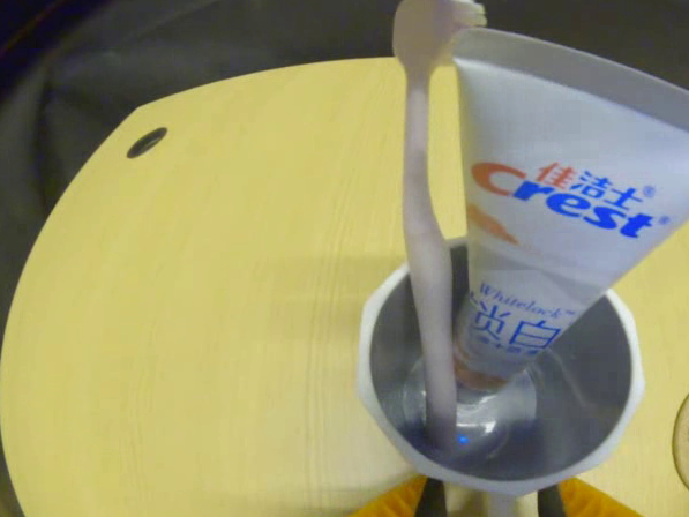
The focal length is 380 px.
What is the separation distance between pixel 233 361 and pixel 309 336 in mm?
56

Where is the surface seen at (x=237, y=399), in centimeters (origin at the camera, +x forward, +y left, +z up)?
(20.8, 7.4, -9.2)

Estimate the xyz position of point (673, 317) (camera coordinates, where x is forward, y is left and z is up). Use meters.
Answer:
(0.167, -0.214, -0.038)

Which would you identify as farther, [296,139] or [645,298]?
[296,139]

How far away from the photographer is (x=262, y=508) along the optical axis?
0.550 feet

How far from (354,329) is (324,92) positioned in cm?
31.2

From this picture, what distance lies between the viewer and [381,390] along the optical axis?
0.098 metres

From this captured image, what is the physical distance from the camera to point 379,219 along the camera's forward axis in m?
0.257

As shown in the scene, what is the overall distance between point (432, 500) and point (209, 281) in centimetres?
22.0

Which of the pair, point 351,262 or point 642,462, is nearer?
point 642,462

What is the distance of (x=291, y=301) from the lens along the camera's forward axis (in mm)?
235

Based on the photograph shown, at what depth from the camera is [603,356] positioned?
0.313ft

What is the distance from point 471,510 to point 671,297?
211mm

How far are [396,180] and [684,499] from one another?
1.074ft

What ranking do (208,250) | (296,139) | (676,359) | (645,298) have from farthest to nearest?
(296,139)
(208,250)
(645,298)
(676,359)

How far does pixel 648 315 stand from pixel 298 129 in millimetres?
351

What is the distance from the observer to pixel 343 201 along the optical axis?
0.274 meters

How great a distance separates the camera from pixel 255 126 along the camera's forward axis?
0.369 m

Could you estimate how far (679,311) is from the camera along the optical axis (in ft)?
0.554

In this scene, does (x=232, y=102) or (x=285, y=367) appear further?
(x=232, y=102)

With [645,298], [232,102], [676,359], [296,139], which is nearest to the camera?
[676,359]

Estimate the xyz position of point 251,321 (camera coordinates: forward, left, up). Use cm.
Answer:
(23.5, 6.4, -4.3)

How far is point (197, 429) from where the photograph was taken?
204mm
